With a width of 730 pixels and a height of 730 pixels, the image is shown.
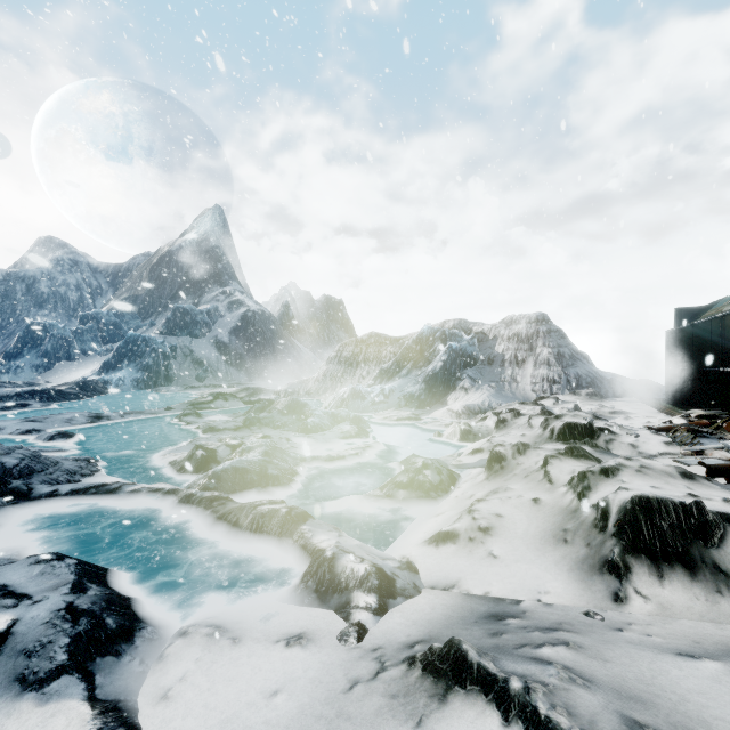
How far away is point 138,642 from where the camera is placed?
10.5 ft

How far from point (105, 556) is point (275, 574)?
2596 mm

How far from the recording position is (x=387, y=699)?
2.14 m

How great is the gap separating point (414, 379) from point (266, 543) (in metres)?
17.0

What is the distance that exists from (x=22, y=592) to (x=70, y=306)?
9830 centimetres

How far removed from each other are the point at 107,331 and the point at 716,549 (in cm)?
6103

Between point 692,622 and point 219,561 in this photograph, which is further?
point 219,561

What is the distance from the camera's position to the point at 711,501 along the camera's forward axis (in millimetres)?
3658

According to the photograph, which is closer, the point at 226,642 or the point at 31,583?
the point at 226,642

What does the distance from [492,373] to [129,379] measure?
1342 inches

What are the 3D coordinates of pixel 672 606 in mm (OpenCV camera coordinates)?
(2559, 2009, 3039)

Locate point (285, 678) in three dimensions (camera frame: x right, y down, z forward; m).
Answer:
(-0.58, 2.30, 2.68)

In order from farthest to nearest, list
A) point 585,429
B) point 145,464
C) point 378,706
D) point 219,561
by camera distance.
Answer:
point 145,464 → point 585,429 → point 219,561 → point 378,706

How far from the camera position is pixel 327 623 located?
3396mm

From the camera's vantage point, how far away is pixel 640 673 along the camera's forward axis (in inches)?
83.3

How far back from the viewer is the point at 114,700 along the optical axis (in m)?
2.65

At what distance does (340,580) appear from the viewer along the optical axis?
3.90 meters

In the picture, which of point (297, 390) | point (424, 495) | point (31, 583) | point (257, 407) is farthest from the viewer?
point (297, 390)

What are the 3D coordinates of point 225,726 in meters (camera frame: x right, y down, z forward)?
(-0.90, 2.32, 2.34)

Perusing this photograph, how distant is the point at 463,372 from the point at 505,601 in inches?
709

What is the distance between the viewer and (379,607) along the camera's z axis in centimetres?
349

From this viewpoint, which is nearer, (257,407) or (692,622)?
(692,622)

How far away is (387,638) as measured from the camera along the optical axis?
300 centimetres
